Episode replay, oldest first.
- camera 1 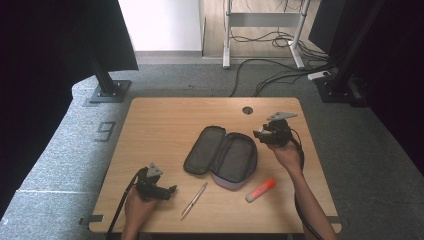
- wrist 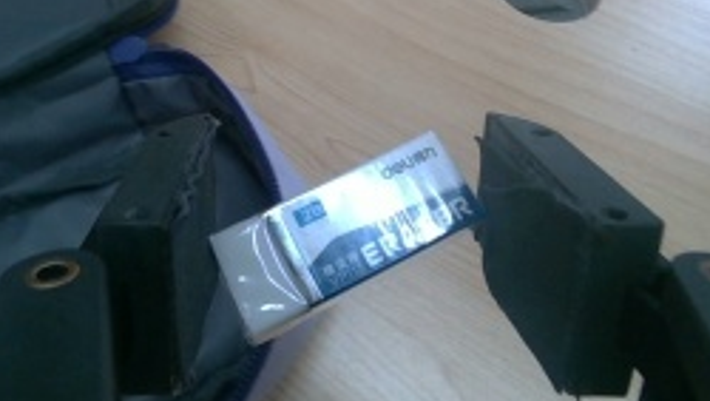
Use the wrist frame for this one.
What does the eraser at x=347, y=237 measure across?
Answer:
0.015 m
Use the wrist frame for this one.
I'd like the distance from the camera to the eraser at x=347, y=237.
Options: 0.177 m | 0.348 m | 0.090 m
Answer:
0.090 m
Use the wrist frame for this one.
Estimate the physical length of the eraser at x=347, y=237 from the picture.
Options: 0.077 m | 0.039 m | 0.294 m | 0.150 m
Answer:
0.039 m
